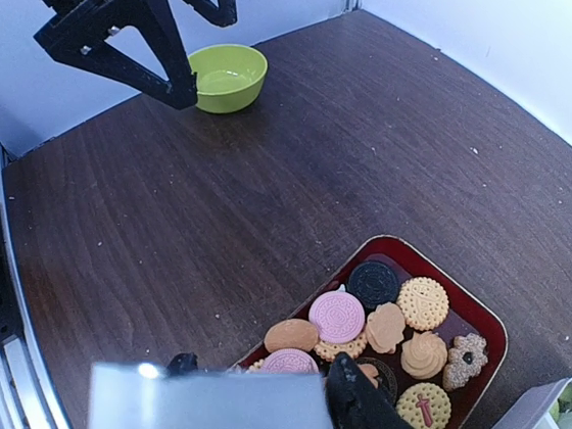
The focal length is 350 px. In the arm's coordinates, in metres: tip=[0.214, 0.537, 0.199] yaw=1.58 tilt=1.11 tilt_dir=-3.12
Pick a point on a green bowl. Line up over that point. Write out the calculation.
Green bowl: at (232, 70)
Spot straight below the gripper: (272, 404)
Error right in the image ≈ -0.038 m
Error up in the image ≈ 0.393 m
Image right, in the arm's axes = (cos(yaw), sin(yaw)) = (cos(1.58), sin(1.58)) = (-0.009, 1.000)
Image up, in the arm's axes = (-sin(yaw), cos(yaw)) = (-1.000, -0.009)
Move = error right × image right + error up × image up = -0.038 × (-0.009, 1.000) + 0.393 × (-1.000, -0.009) = (-0.393, -0.042) m
Target = tip + move = (0.214, 0.537) + (-0.393, -0.042) = (-0.179, 0.495) m
Length of the move = √((-0.393)² + (-0.042)²) = 0.395 m
Already lined up (within 0.02 m)? 0.395 ≥ 0.02, so no
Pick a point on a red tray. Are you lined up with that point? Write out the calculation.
Red tray: at (470, 316)
Spot straight below the gripper: (272, 404)
Error right in the image ≈ 0.179 m
Error up in the image ≈ 0.052 m
Image right, in the arm's axes = (cos(yaw), sin(yaw)) = (cos(1.58), sin(1.58)) = (-0.009, 1.000)
Image up, in the arm's axes = (-sin(yaw), cos(yaw)) = (-1.000, -0.009)
Move = error right × image right + error up × image up = 0.179 × (-0.009, 1.000) + 0.052 × (-1.000, -0.009) = (-0.054, 0.179) m
Target = tip + move = (0.214, 0.537) + (-0.054, 0.179) = (0.160, 0.716) m
Length of the move = √((-0.054)² + 0.179²) = 0.187 m
Lined up (within 0.02 m)? 0.187 ≥ 0.02, so no
